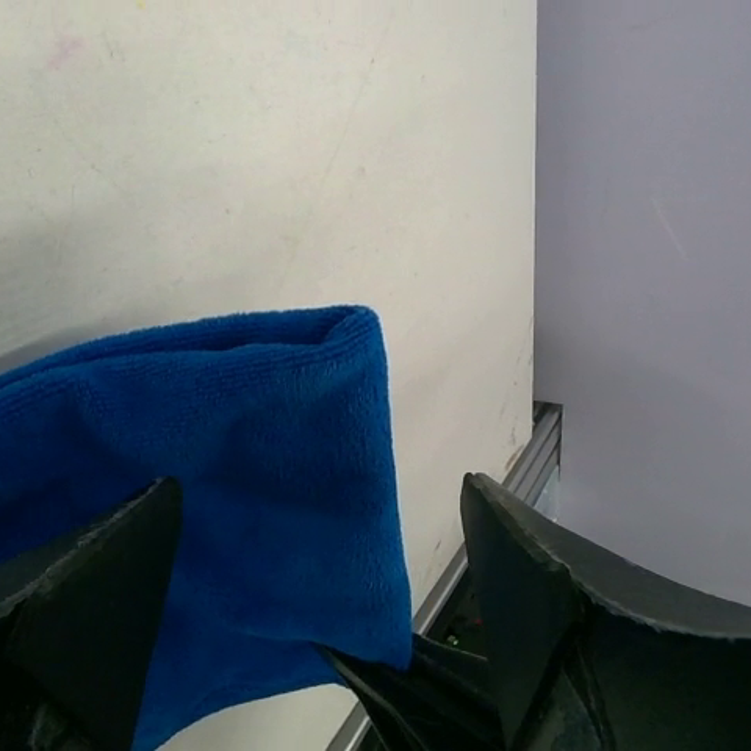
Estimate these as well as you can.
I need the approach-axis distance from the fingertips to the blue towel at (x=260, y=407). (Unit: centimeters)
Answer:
1.3 cm
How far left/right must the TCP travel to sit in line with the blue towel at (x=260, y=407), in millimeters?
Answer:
15 mm left
